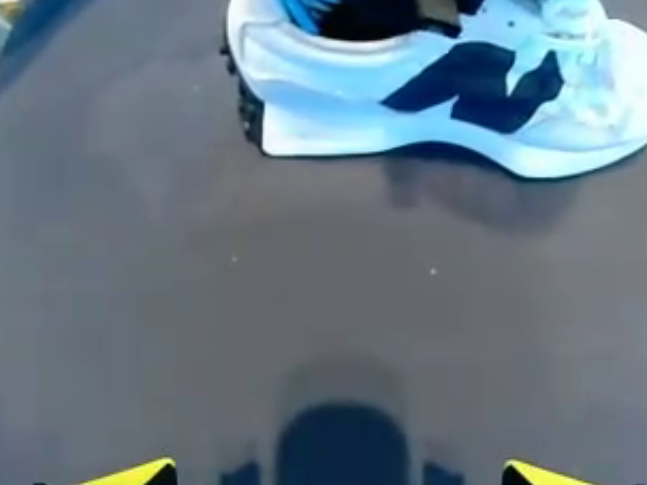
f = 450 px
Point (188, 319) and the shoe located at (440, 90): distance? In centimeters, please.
17.9 centimeters

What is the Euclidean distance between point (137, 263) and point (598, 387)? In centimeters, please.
27.9 centimeters

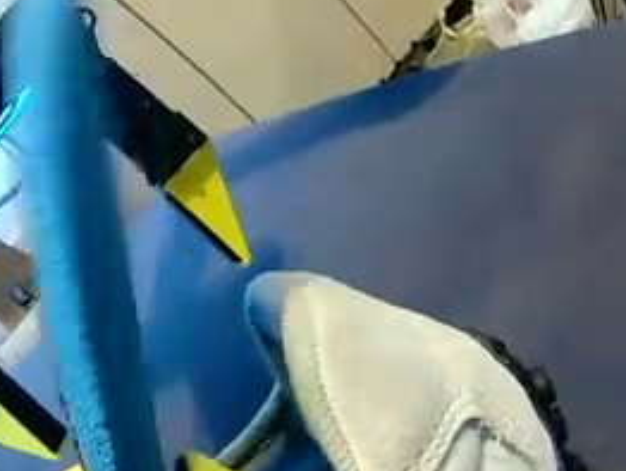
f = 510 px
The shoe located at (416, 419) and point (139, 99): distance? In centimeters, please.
11.6 centimeters

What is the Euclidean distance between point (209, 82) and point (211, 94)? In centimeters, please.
5.4 centimeters

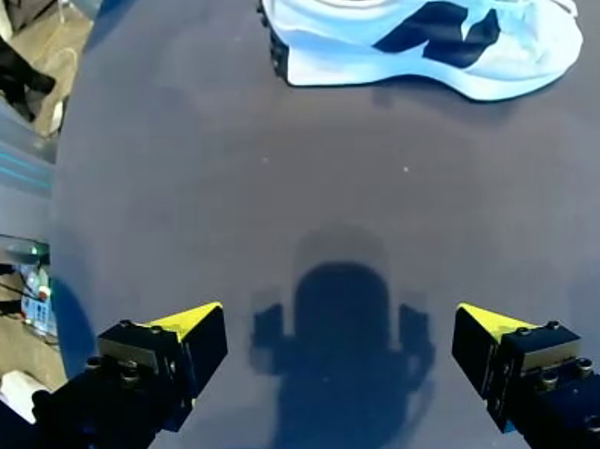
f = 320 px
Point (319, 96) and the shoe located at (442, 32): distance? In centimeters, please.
11.2 centimeters

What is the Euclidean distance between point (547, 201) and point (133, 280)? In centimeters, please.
36.0 centimeters

